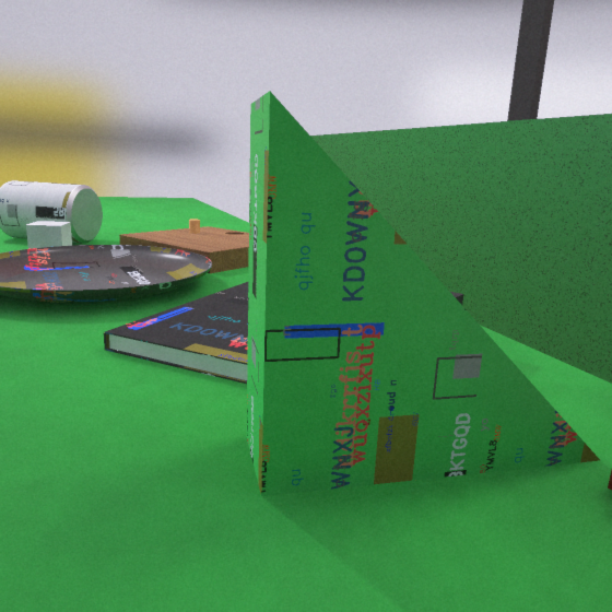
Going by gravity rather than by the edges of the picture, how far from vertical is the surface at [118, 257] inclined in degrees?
65 deg

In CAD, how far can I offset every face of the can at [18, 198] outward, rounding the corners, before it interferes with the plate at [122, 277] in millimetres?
111 millimeters

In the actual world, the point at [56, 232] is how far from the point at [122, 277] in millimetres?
143 millimeters

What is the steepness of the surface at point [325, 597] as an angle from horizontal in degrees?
0 deg

